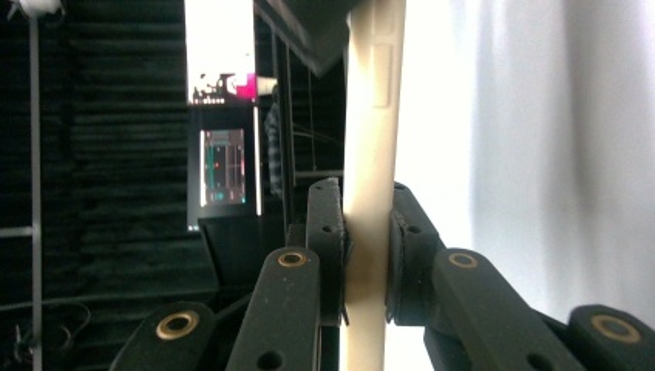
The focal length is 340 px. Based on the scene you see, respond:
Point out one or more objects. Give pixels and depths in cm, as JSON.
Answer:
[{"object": "case", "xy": [373, 155], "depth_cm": 8.5}]

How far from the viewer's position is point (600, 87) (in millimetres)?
123

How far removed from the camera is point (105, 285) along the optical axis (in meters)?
2.017

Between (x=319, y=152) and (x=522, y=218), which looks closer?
(x=522, y=218)

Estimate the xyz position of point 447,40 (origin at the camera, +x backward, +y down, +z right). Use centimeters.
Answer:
(-22.4, -9.7, 8.0)

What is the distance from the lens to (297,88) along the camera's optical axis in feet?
6.614

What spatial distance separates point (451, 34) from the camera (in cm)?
21.8

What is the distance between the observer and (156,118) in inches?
81.75

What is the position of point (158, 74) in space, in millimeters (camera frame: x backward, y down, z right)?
(-2095, -697, -1063)

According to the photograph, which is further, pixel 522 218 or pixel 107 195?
pixel 107 195

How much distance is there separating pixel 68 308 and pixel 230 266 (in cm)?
127.2

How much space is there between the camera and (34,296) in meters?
1.956

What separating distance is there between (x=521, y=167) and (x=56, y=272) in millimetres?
2577

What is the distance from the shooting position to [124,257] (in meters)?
2.033

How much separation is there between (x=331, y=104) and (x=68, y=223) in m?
1.747

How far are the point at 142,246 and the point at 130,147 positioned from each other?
0.614 m

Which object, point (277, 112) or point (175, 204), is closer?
point (277, 112)

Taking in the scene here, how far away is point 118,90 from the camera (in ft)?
6.801
